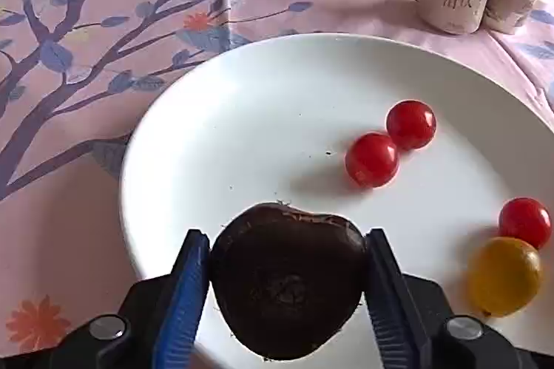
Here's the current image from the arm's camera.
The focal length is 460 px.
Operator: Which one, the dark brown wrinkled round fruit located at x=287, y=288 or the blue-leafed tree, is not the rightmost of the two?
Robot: the blue-leafed tree
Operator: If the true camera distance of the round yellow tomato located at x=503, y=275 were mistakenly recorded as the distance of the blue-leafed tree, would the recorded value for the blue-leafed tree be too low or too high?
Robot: too low
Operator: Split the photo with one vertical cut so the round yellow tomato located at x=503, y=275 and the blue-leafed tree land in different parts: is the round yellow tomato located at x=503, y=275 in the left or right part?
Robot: right
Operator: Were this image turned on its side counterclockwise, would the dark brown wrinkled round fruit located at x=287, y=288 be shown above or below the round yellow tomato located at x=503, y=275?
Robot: below
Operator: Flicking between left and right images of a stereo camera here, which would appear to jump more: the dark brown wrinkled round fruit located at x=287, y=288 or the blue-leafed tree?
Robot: the dark brown wrinkled round fruit
